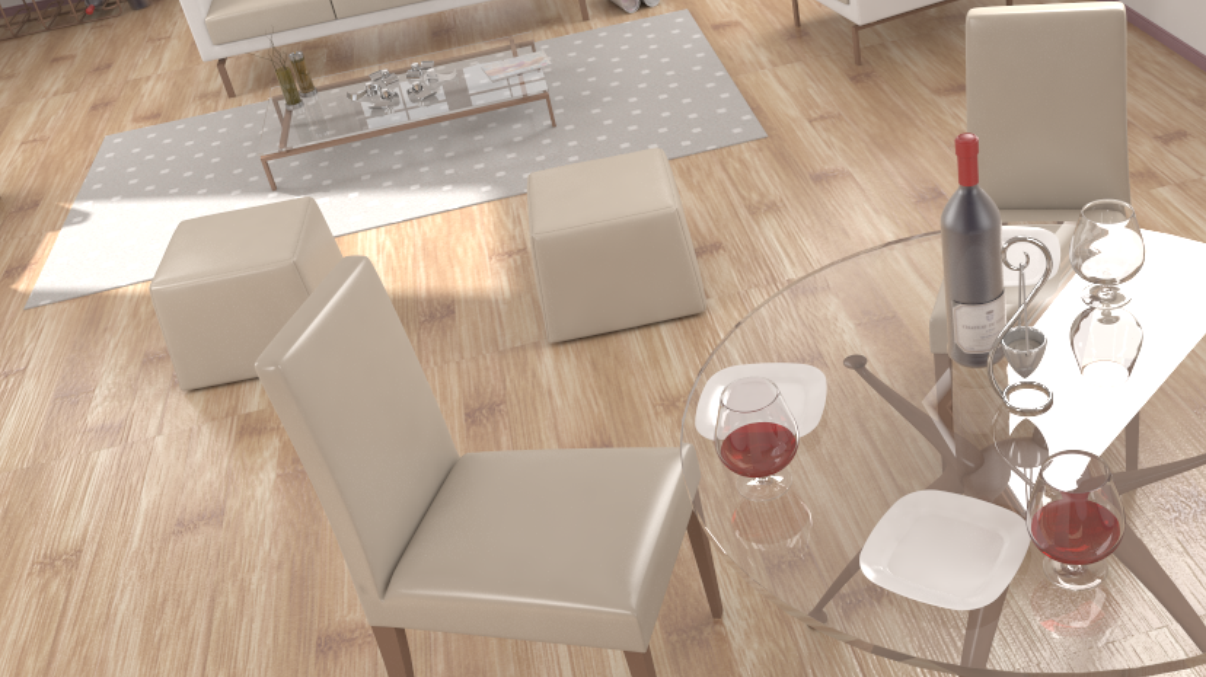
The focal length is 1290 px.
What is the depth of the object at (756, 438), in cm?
207.1
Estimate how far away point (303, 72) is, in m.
5.481
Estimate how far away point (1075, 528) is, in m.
1.749
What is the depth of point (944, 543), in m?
1.904
